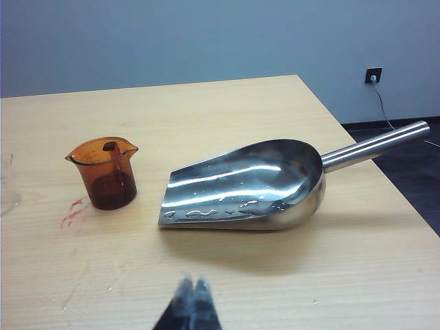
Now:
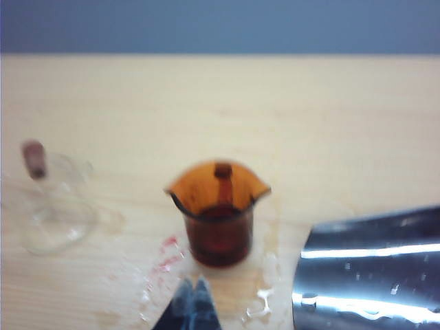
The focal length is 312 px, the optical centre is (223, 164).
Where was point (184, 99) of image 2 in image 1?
[93, 119]
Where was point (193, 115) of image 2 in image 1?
[100, 128]
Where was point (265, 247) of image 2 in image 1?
[146, 194]
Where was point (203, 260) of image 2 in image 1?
[99, 206]
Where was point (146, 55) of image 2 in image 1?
[61, 92]
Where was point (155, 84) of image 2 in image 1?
[69, 112]
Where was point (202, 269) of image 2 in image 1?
[100, 212]
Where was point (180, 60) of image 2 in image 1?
[92, 93]
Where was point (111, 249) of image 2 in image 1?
[32, 213]
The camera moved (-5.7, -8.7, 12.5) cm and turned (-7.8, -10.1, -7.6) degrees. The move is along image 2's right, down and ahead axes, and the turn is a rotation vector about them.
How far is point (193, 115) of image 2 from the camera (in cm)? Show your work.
In image 1: (100, 128)
Lens distortion: small
Without the rotation = (100, 128) rotated by (7.8, 10.1, 7.6) degrees = (166, 75)
Shift in y = 75 - 115 = -40 px
Pixels from centre = 75 - 164 = -89 px
Depth = (focal length * move down - pixels from centre * move ahead) / shift = (312 * (-8.7) - (-89) * 12.5) / (-40) = (-2714.4 - (-1112.5)) / (-40) = -1601.9 / (-40) = 40.0 cm
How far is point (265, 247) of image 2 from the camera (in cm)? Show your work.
In image 1: (146, 194)
Lens distortion: small
Without the rotation = (146, 194) rotated by (7.8, 10.1, 7.6) degrees = (202, 145)
Shift in y = 145 - 247 = -102 px
Pixels from centre = 145 - 164 = -19 px
Depth = (focal length * move down - pixels from centre * move ahead) / shift = (312 * (-8.7) - (-19) * 12.5) / (-102) = (-2714.4 - (-237.5)) / (-102) = -2476.9 / (-102) = 24.3 cm
